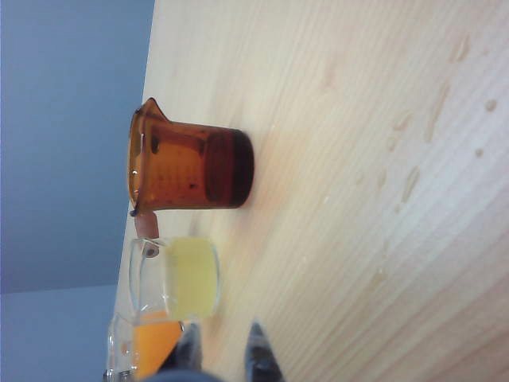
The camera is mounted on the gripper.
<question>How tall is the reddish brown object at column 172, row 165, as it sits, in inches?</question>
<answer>2.4in</answer>
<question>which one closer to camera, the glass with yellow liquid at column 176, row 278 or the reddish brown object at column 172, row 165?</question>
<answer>the reddish brown object</answer>
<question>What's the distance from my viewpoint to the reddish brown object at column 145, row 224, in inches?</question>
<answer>11.9in</answer>
